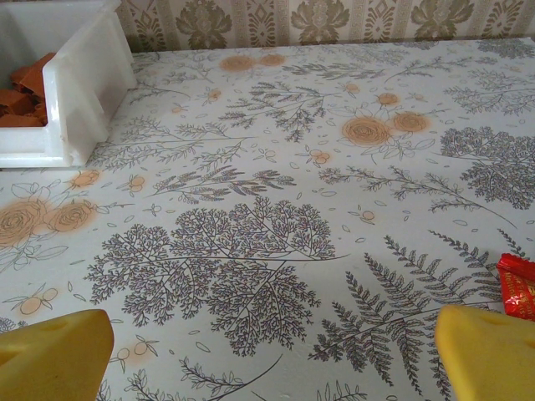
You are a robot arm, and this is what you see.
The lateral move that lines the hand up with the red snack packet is 0.130 m right.
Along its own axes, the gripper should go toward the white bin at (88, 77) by 0.147 m left and 0.051 m up.
